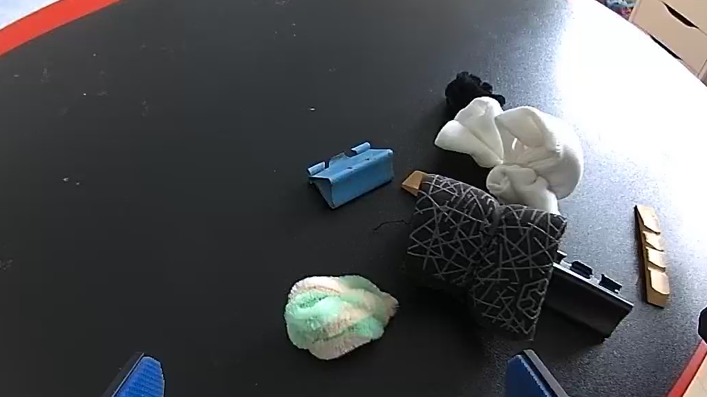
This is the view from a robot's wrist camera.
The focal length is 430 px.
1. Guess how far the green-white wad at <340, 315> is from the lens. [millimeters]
Measured from the camera, the green-white wad at <340, 315> is 128 mm away.
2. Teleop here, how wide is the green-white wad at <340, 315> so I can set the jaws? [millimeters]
Side to side, the width of the green-white wad at <340, 315> is about 25 mm.
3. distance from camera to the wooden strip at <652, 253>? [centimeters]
The z-distance from the camera to the wooden strip at <652, 253> is 16 cm.
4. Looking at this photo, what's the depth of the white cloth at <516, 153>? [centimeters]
The distance from the camera to the white cloth at <516, 153> is 15 cm.
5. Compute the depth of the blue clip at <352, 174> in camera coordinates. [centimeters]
Seen from the camera, the blue clip at <352, 174> lies at a depth of 17 cm.
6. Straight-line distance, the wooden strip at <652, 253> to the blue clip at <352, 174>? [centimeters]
The vector from the wooden strip at <652, 253> to the blue clip at <352, 174> has a length of 15 cm.
